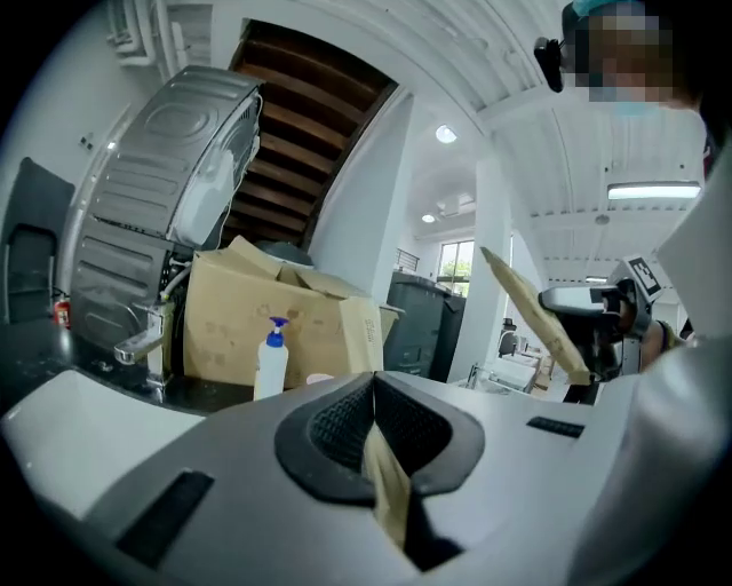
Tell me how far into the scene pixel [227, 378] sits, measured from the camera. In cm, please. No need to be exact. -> 30 cm.
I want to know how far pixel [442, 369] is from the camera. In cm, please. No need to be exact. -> 131 cm.
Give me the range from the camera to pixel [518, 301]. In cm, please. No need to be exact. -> 17 cm.
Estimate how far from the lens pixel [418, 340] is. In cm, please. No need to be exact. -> 104 cm.
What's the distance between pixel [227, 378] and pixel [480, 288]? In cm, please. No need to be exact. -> 142 cm.
